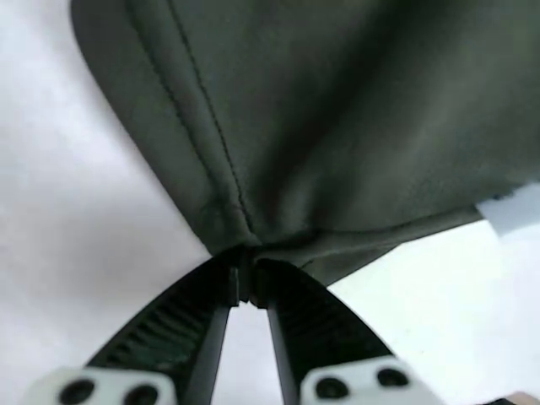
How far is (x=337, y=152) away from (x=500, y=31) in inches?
1.85

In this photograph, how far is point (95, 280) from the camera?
121 mm

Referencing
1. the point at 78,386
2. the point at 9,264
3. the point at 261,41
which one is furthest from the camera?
the point at 9,264

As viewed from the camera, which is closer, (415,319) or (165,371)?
(165,371)

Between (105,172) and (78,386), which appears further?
(105,172)

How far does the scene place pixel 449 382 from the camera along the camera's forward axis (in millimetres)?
149

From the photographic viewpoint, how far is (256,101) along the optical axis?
9.9cm

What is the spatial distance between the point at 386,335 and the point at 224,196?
0.258 ft

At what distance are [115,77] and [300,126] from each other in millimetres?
48

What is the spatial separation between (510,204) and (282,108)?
0.239 feet

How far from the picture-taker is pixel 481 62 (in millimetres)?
93

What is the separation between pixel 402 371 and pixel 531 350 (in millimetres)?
102

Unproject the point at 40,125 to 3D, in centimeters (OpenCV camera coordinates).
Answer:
(-5.9, -2.0, 9.7)

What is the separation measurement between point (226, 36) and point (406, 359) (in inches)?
4.95

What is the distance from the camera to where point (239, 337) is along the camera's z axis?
134 millimetres

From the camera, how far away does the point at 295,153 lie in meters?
0.11

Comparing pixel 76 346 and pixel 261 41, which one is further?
pixel 76 346

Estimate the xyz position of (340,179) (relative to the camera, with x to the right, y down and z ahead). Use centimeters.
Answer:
(2.0, -0.7, 10.7)

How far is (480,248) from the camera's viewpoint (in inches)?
4.74

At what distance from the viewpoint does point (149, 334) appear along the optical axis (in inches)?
3.37

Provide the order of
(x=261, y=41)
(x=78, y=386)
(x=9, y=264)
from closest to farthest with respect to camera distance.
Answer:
(x=78, y=386)
(x=261, y=41)
(x=9, y=264)

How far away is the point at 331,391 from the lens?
0.231 feet

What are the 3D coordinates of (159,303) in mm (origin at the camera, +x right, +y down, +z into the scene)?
(-28, 25, 95)
